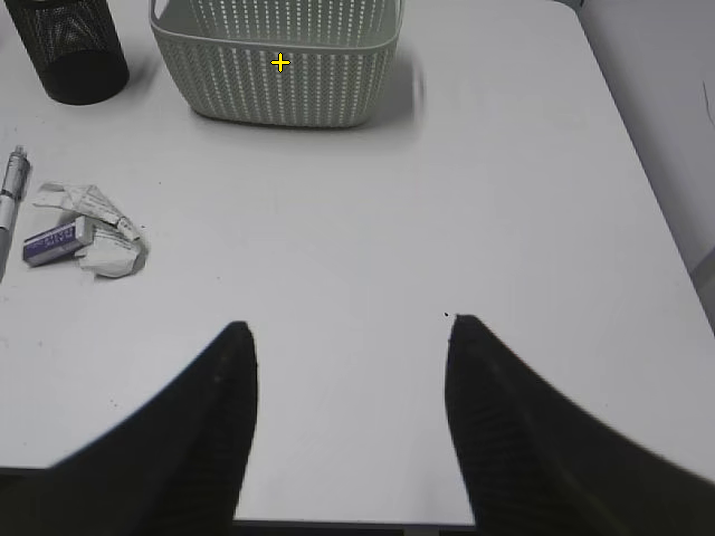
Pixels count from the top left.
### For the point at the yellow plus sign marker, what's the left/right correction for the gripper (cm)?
Left 5.2 cm

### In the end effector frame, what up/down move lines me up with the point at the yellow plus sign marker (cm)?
Up 2.8 cm

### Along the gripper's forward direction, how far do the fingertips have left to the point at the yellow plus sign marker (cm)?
35.0 cm

